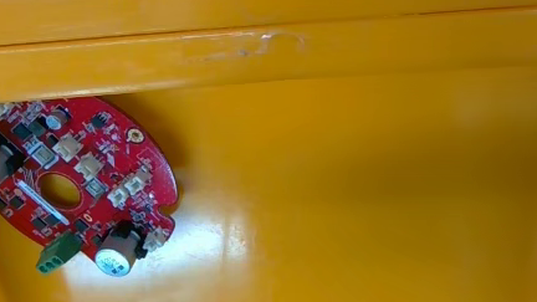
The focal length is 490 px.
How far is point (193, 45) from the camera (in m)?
0.122
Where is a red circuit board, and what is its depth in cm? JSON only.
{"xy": [116, 146], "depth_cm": 19.3}
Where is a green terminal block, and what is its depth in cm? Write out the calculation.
Position in the image: (61, 250)
Edges: (39, 270), (76, 236)
Apparent span = sqrt((76 - 39)^2 + (270 - 236)^2) = 50 px
Real span ≈ 2.1 cm
Distance from the camera = focal length * real span / apparent span = 490 * 2.1 / 50 = 20.6 cm
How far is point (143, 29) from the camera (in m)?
0.120
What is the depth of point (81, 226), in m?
0.219
